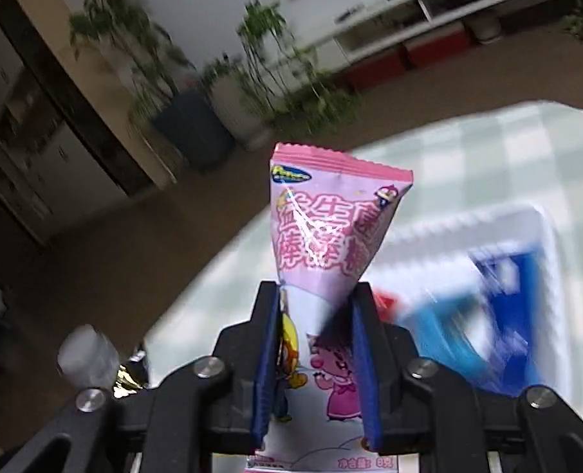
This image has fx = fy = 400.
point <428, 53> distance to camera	1786mm
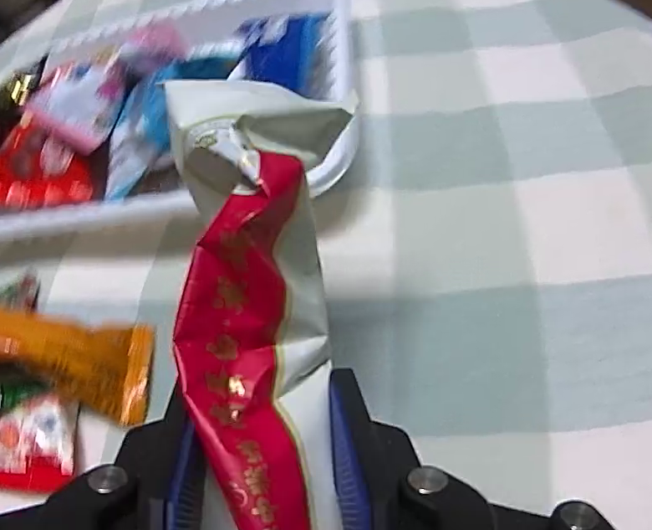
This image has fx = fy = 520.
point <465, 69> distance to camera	255mm
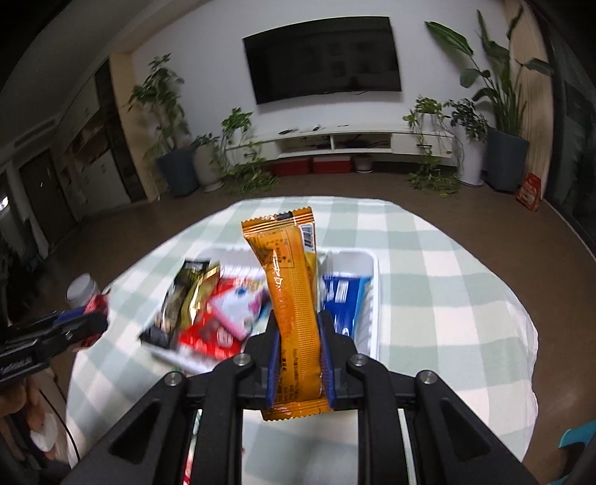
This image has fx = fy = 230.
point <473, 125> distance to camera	1166mm
